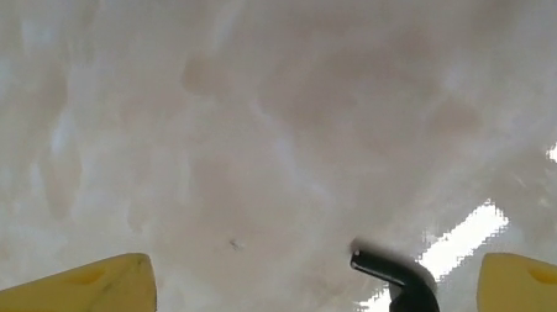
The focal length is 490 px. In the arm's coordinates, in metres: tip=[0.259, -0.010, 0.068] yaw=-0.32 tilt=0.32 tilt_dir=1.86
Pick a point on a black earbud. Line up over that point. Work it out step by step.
Black earbud: at (403, 292)
Where the gripper would land: (350, 173)
Gap right in the picture ≈ 0.017 m
Gap up in the picture ≈ -0.040 m
Picture right, in the arm's axes = (cos(yaw), sin(yaw)) = (cos(-0.32), sin(-0.32)) = (0.949, -0.315)
Picture up, in the arm's axes = (-sin(yaw), cos(yaw)) = (0.315, 0.949)
Move = gap right × picture right + gap up × picture up = 0.017 × (0.949, -0.315) + (-0.040) × (0.315, 0.949) = (0.004, -0.043) m
Goal = tip + move = (0.259, -0.010) + (0.004, -0.043) = (0.263, -0.053) m
Length of the move = √(0.004² + (-0.043)²) = 0.043 m
Lined up before moving (within 0.02 m)? 0.043 ≥ 0.02, so no
